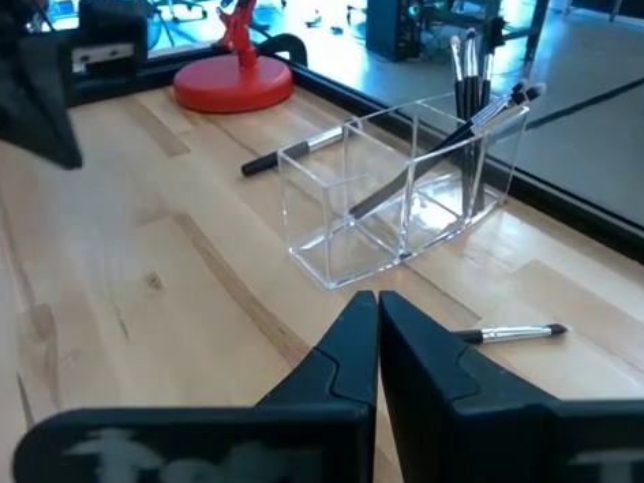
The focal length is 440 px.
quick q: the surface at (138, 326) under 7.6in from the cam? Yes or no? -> no
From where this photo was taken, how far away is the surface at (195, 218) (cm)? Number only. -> 35.6
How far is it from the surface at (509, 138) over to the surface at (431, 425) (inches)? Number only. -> 12.2
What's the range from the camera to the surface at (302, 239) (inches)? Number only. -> 13.1
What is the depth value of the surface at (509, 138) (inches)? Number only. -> 13.0
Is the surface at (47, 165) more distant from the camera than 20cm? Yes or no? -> yes
